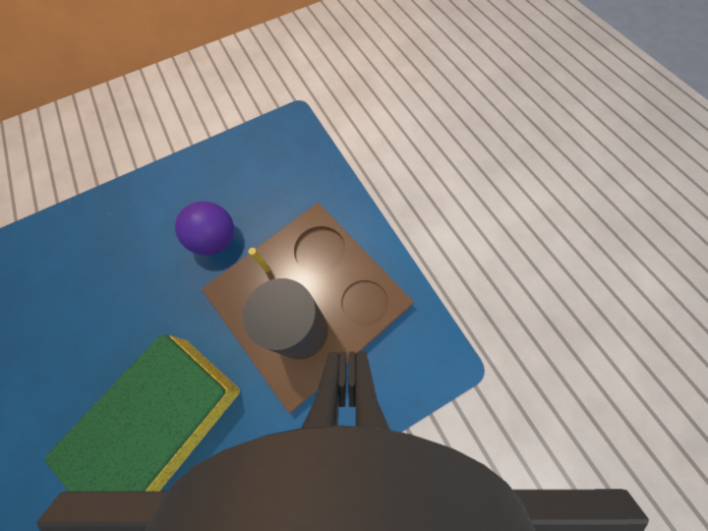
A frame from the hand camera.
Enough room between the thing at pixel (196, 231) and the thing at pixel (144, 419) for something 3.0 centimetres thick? Yes.
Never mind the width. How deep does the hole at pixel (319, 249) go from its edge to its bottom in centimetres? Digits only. 0.6
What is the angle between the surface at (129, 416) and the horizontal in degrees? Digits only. 0
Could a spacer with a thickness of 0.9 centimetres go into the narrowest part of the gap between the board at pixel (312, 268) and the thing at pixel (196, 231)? Yes.
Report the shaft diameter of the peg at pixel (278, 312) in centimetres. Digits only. 4.1
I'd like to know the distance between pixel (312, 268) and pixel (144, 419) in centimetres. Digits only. 15.0
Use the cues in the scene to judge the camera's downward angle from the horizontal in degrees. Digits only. 69
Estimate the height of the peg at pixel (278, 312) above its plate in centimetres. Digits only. 6.3
